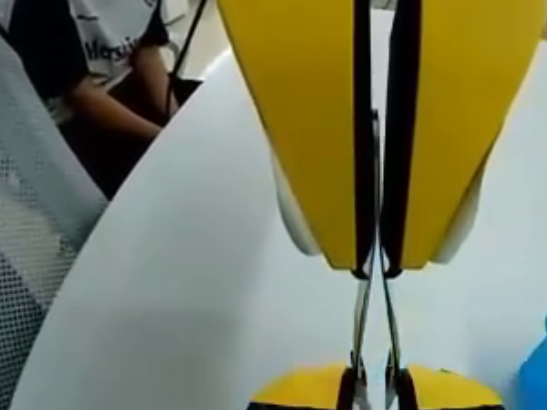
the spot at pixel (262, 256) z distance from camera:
23.0 centimetres
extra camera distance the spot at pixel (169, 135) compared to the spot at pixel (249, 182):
5.7 centimetres
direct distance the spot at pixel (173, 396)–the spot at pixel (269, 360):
5.3 centimetres
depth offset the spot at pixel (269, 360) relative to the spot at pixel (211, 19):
-292.1 centimetres
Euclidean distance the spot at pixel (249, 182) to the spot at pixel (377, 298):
12.7 centimetres
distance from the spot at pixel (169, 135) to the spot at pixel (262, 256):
16.7 centimetres
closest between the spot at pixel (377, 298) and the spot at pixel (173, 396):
the spot at pixel (173, 396)
